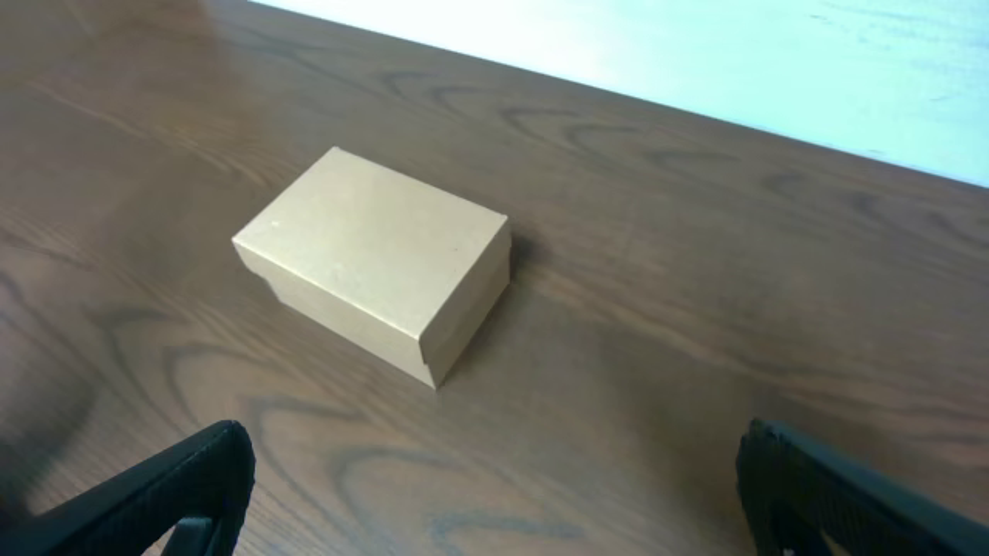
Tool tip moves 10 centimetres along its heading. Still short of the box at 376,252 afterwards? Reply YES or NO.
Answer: YES
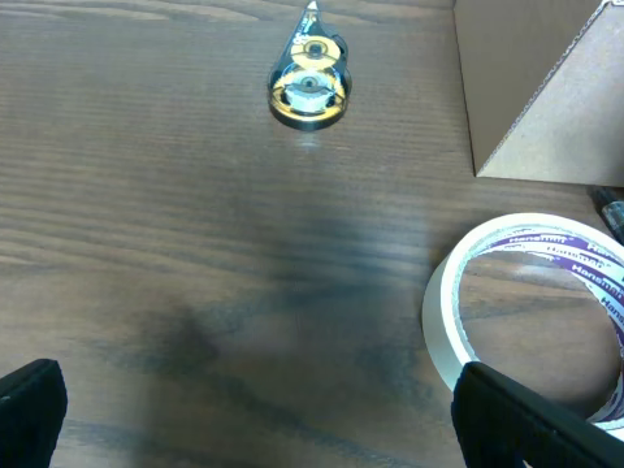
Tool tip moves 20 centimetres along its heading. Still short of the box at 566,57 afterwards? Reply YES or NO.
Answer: NO
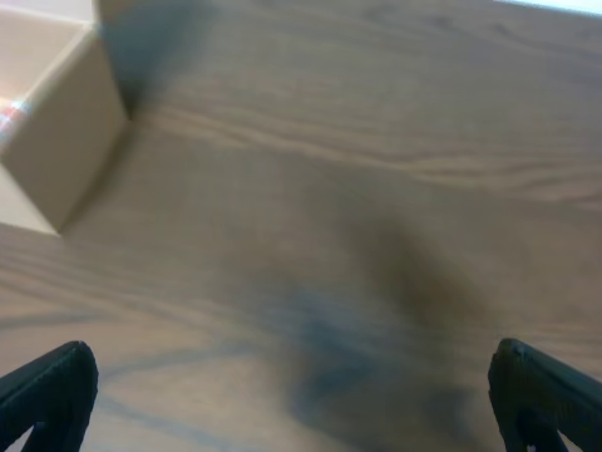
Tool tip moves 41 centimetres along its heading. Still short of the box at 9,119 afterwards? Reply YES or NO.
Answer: NO
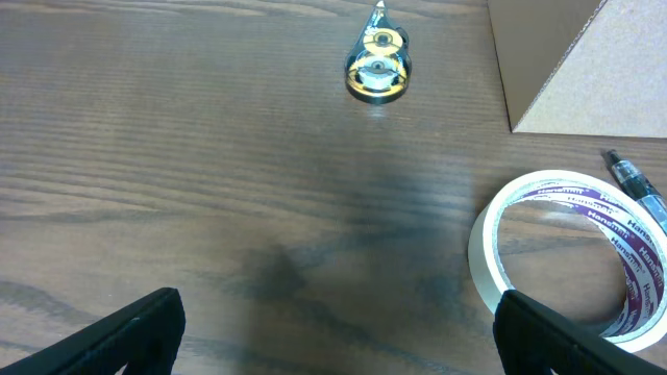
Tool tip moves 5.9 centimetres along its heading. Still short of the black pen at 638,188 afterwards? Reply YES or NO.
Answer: YES
